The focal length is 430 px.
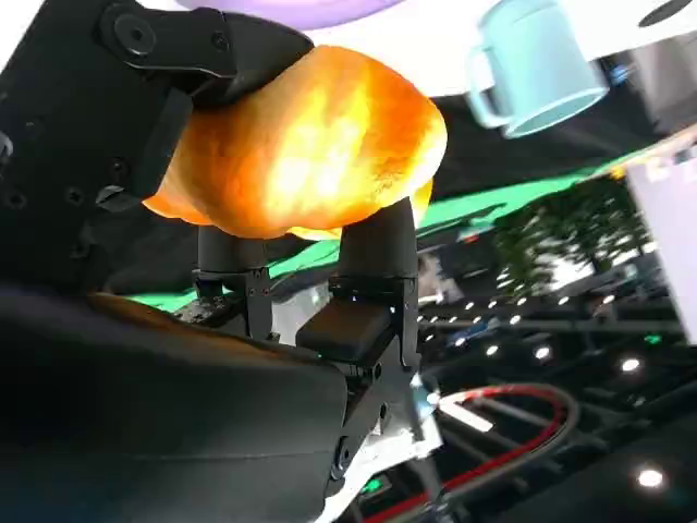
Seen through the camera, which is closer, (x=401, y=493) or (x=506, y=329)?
(x=401, y=493)

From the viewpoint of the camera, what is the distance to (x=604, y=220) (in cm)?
398.3

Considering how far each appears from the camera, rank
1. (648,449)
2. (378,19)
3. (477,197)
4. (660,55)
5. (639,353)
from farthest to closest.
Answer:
(639,353), (648,449), (660,55), (477,197), (378,19)

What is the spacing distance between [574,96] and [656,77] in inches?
66.63

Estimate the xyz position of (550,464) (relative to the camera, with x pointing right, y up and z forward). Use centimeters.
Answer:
(201.8, -200.0, 424.0)

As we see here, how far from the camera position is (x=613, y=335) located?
15.370 ft

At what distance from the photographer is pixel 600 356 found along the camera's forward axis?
473.3 cm

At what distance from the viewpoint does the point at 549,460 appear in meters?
4.212

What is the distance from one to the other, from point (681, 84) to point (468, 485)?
3.807m

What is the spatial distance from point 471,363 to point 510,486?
5.226 ft

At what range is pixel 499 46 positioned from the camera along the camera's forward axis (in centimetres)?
33.6

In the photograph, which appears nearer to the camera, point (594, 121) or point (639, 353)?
point (594, 121)

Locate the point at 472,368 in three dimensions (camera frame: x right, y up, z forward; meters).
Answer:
(1.581, -1.330, 5.484)

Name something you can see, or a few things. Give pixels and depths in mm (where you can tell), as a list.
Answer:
- mug (534, 65): 322 mm
- bread (310, 147)
- plate (295, 10)

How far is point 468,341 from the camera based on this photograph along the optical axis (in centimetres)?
553.9

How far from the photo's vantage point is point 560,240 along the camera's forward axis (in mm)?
4145

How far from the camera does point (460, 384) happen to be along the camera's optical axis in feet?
18.190

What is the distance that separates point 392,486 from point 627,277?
3378 millimetres
